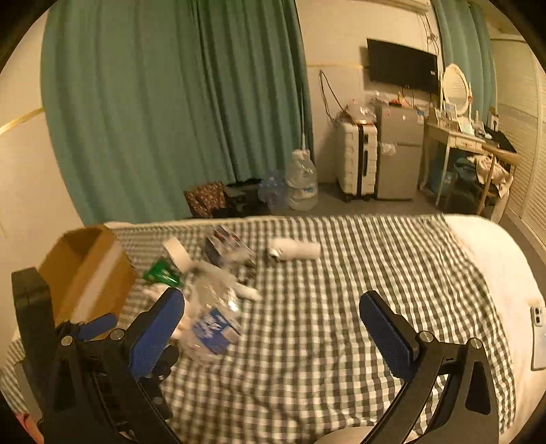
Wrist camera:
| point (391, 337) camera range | 6.8 centimetres |
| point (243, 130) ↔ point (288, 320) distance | 195.6 centimetres |
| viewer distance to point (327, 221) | 46.3 centimetres |
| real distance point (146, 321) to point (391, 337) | 10.1 centimetres |
